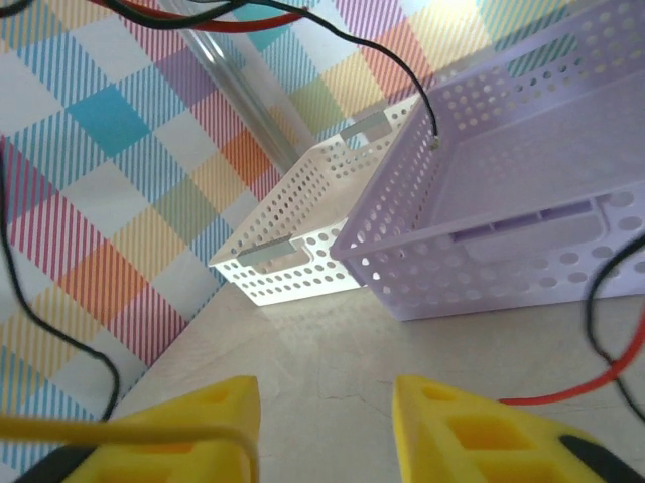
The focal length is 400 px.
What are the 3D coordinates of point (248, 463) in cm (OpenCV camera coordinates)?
(-1.5, 4.7, 8.4)

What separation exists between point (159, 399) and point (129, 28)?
57.9 cm

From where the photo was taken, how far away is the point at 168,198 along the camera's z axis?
64.3 cm

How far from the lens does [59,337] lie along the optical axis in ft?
1.667

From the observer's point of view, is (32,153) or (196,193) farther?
(196,193)

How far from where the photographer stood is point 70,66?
569 millimetres

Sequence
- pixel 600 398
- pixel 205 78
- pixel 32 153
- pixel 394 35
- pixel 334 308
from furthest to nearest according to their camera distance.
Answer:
1. pixel 205 78
2. pixel 394 35
3. pixel 32 153
4. pixel 334 308
5. pixel 600 398

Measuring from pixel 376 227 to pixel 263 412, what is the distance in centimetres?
17.7

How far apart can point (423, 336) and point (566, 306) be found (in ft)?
0.305

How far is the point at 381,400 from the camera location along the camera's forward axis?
0.857 ft

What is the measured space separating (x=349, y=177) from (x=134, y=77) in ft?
1.255

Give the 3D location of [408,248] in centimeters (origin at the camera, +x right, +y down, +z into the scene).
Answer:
(5.6, 0.3, 24.4)

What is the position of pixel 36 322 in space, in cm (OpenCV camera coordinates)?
(-35.4, 10.0, 49.3)

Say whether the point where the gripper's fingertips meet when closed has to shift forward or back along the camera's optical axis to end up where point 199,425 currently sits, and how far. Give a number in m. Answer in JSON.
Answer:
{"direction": "back", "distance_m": 0.024}

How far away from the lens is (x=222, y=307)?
555 millimetres

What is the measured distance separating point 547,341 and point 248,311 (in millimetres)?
344

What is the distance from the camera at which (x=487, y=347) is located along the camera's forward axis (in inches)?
9.66

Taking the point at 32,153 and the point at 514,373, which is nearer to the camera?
the point at 514,373

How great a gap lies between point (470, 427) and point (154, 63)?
0.745m

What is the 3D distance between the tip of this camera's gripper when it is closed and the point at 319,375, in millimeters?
236

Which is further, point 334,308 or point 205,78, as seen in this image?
point 205,78

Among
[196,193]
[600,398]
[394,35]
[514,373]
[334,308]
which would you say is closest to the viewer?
[600,398]

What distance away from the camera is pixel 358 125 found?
0.578m

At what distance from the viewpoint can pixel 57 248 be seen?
52.2cm

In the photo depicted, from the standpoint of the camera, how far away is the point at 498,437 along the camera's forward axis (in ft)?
0.230

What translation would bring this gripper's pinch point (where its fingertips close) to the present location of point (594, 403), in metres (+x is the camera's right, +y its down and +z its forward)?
(0.130, 0.041, 0.093)

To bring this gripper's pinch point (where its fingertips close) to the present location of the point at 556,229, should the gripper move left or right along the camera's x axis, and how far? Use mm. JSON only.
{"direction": "right", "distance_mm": 119}
